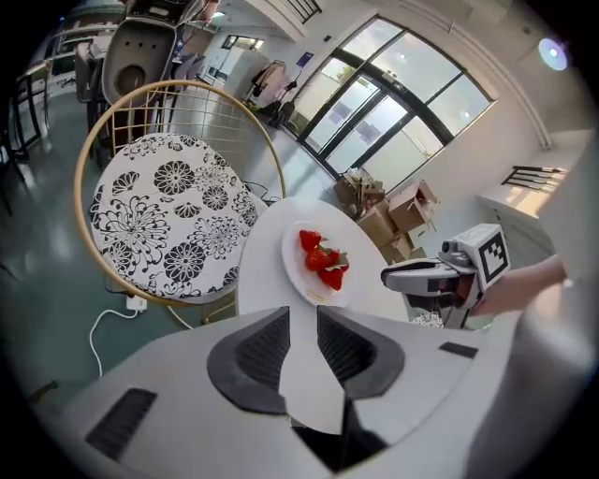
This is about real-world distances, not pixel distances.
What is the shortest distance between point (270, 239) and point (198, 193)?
282mm

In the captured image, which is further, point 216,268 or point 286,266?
point 216,268

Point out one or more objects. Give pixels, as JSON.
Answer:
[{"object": "plate", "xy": [296, 256]}]

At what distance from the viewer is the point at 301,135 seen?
3.243 metres

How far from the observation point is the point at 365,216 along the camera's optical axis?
2260mm

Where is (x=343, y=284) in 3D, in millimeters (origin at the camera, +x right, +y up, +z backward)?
(75, -83, -243)

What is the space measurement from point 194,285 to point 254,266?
0.177m

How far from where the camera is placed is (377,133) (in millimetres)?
2515

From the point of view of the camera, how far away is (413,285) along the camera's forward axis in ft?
0.527

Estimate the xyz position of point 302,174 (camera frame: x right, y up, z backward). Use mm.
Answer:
(28, 1228, -2551)

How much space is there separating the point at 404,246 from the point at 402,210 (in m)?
0.584

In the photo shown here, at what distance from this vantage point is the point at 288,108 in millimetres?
2772

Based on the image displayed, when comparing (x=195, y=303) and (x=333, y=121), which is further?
(x=333, y=121)

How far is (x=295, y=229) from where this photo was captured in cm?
23.4

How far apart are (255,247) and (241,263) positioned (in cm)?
3.1

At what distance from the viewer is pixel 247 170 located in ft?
5.526

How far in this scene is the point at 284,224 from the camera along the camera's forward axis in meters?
0.230

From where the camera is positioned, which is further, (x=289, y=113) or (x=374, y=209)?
(x=289, y=113)
